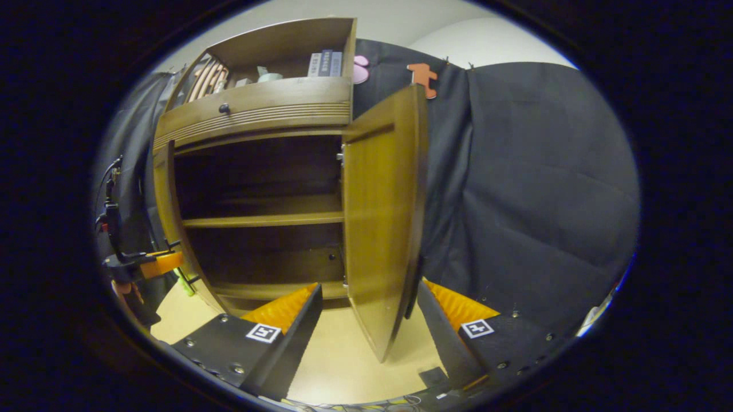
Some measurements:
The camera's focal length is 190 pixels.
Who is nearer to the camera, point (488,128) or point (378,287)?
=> point (378,287)
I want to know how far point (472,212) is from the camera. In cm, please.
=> 81.1 centimeters
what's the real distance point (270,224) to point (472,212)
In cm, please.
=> 85.8 centimeters
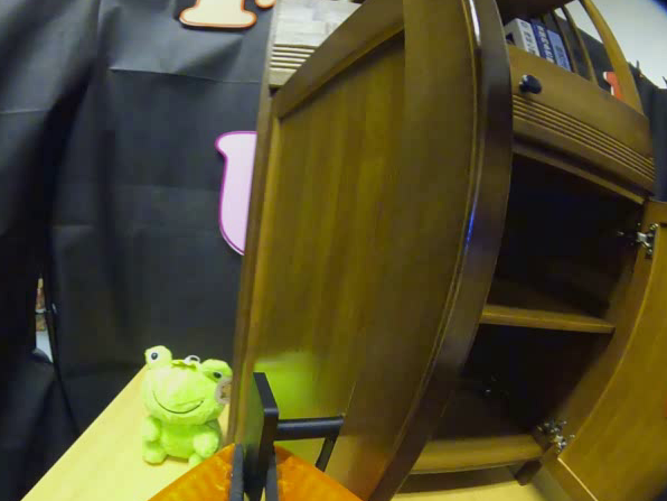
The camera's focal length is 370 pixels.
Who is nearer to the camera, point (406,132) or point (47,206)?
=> point (406,132)
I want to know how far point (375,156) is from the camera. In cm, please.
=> 14.6 centimeters
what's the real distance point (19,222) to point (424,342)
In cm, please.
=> 69.5 centimeters
